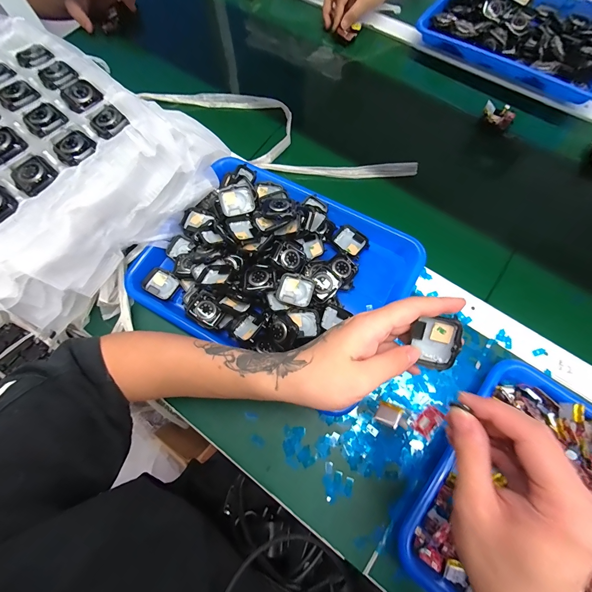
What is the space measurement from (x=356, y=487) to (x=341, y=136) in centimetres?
248.6

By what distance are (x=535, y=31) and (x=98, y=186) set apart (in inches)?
27.85

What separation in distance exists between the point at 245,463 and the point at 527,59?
757 millimetres

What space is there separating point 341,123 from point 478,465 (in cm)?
252.3

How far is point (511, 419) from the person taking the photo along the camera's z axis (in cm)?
17.9

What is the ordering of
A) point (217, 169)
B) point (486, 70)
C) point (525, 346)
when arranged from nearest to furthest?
point (525, 346) → point (217, 169) → point (486, 70)

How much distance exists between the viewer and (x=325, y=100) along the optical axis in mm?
2126

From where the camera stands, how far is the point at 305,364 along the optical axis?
0.22m

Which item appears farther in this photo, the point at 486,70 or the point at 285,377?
the point at 486,70

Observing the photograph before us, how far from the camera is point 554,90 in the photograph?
47.0cm

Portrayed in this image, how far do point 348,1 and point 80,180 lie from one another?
1.860ft

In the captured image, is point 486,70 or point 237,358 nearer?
point 237,358

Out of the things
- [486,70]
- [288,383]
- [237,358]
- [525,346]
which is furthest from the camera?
[486,70]

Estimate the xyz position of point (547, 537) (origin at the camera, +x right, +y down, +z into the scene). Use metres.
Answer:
(0.130, 0.124, 0.152)

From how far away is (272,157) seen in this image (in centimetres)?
46.0

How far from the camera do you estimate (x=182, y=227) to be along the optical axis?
41.2cm

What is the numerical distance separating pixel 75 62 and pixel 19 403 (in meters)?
0.39

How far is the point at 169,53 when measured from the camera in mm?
702

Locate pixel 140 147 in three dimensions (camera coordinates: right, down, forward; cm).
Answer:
(-17.2, -16.4, 32.5)

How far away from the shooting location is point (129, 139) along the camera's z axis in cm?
32.2

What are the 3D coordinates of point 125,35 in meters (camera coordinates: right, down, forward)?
(-0.349, -0.532, 0.602)

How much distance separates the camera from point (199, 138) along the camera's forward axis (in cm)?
40.5

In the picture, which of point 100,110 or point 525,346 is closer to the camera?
point 100,110
